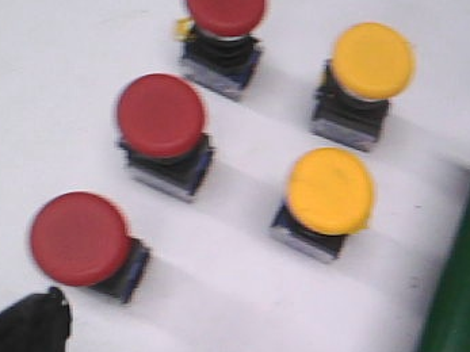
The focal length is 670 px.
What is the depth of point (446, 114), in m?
0.39
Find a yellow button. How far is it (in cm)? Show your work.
Location: (329, 188)
Edge pixels: (287, 191), (373, 191)
Apparent size = 373 − 287 = 86 px
Real size ≈ 3.7 cm
Depth = focal length × real size ÷ apparent size = 670 × 3.7 ÷ 86 = 28.8 cm
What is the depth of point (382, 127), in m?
0.35
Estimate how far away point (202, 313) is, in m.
0.34
